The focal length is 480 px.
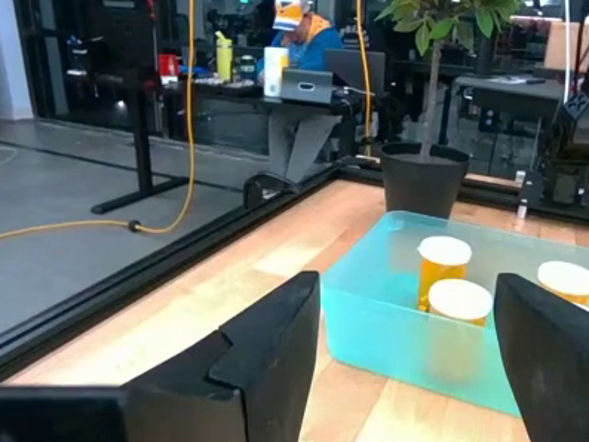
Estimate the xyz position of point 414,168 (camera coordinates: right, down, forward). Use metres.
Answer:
(0.146, -0.064, 0.567)

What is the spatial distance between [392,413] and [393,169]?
13.20 inches

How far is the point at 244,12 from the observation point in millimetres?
3940

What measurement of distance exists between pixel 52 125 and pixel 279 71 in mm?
3866

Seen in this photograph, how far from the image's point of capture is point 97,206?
3.07 m

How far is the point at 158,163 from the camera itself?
12.995 feet

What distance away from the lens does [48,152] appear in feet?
13.96

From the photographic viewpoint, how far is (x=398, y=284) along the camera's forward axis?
0.48 meters

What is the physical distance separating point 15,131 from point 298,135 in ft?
11.79

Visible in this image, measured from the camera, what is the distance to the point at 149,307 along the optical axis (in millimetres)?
449

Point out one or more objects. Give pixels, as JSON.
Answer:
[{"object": "teal tray", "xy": [376, 298]}]

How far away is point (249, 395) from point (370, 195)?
679 millimetres

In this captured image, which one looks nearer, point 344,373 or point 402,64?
point 344,373

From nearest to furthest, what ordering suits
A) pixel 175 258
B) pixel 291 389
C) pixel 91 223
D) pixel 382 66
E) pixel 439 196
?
pixel 291 389
pixel 175 258
pixel 439 196
pixel 382 66
pixel 91 223

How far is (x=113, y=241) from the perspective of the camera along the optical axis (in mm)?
2658

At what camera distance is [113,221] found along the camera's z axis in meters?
2.88

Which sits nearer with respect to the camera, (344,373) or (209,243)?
(344,373)

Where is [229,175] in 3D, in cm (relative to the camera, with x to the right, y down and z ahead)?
(-48.0, -34.5, 376.3)
